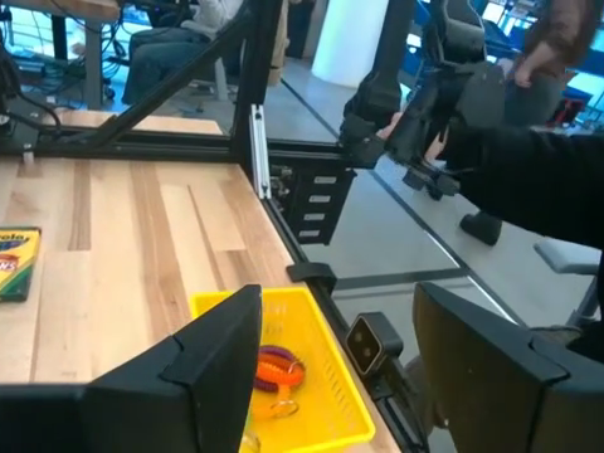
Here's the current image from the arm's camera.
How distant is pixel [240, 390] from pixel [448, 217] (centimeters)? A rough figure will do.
280 centimeters.
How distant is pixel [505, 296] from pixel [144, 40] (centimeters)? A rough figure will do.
237 centimeters.
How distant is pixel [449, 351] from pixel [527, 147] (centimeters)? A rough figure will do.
48 centimeters.
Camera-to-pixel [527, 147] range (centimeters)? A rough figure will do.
48 centimeters.
